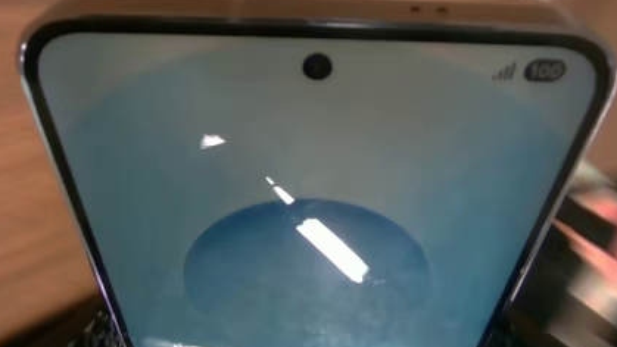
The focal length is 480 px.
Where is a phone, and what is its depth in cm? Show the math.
Pixel: (314, 149)
Edge pixels: (71, 203), (553, 211)
Size in pixels = sqrt((553 - 71)^2 + (211 - 203)^2) = 482 px
Physical size: about 7.7 cm
Distance = focal length * physical size / size in pixels = 480 * 7.7 / 482 = 7.7 cm
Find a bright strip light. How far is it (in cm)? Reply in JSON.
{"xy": [330, 246], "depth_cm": 8.1}
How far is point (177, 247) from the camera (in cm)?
8.2
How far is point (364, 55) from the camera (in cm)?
6.2
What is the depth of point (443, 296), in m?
0.09
